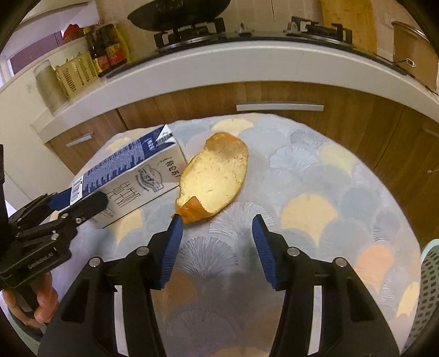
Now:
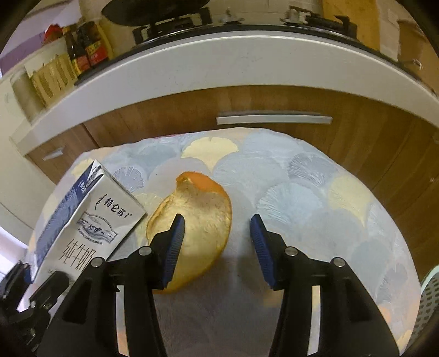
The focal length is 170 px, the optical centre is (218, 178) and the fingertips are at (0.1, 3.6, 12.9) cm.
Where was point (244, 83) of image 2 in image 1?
[258, 80]
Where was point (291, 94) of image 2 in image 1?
[293, 88]
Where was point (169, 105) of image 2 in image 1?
[198, 95]
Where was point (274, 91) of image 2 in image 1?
[280, 86]
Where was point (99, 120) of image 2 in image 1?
[135, 106]
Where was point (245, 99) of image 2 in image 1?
[258, 92]
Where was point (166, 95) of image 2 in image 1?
[196, 87]
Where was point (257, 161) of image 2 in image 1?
[268, 133]
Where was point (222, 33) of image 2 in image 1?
[237, 42]
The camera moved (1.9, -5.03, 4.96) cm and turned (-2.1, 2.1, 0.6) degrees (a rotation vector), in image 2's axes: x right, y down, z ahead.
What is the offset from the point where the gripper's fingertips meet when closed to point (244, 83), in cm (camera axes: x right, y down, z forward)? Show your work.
Match in image 1: (258, 80)
Lens distortion: too large to triangulate
Depth by eye ≈ 14.8 cm
Right of the camera ≈ 2.6 cm
Down from the camera ≈ -9.4 cm
From the fingertips = (right, down, depth) - fingertips = (2.6, -9.4, 14.8) - (0.1, 3.6, 12.9) = (2.5, -13.0, 1.9) cm
Would closing now pinch that exact spot? no
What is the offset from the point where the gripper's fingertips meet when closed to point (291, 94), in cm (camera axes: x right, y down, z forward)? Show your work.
Match in image 1: (293, 88)
Lens distortion: too large to triangulate
Depth by eye ≈ 15.8 cm
Right of the camera ≈ 8.0 cm
Down from the camera ≈ -9.3 cm
From the fingertips = (right, down, depth) - fingertips = (8.0, -9.3, 15.8) - (0.1, 3.6, 12.9) = (7.9, -12.9, 2.9) cm
Would closing now pinch that exact spot? no
